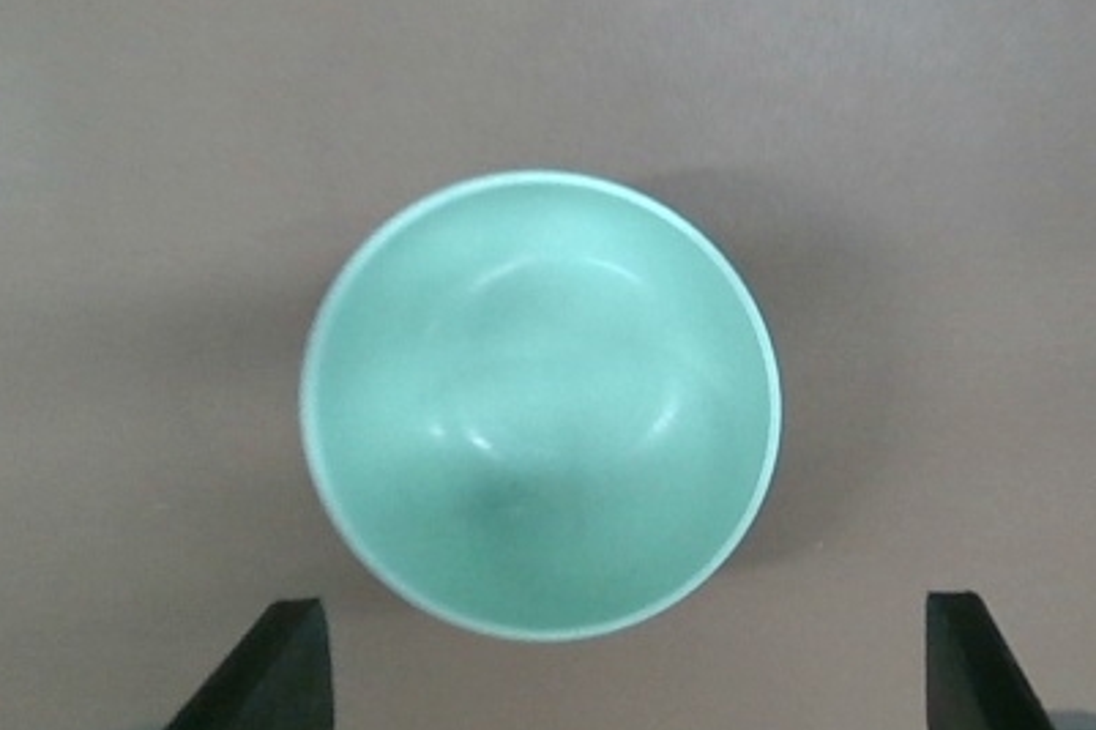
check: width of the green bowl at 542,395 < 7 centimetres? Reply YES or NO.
NO

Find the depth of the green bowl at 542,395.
34.3 centimetres

